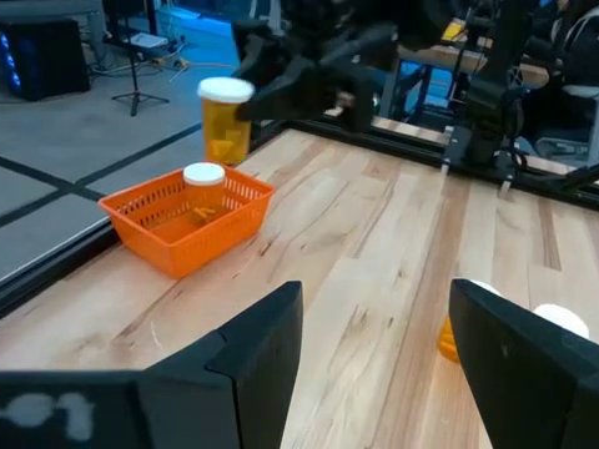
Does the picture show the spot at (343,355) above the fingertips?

No.

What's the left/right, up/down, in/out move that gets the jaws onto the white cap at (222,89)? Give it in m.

It needs 0.111 meters left, 0.050 meters up and 0.256 meters forward.

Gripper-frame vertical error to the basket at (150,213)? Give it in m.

The up/down move of the end effector in its own frame that lines it up with the basket at (150,213) is 0.083 meters down.

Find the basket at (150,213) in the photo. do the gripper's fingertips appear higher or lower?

In the photo, the gripper's fingertips appear lower than the basket at (150,213).

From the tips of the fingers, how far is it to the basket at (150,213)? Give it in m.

0.413 meters from the fingertips.

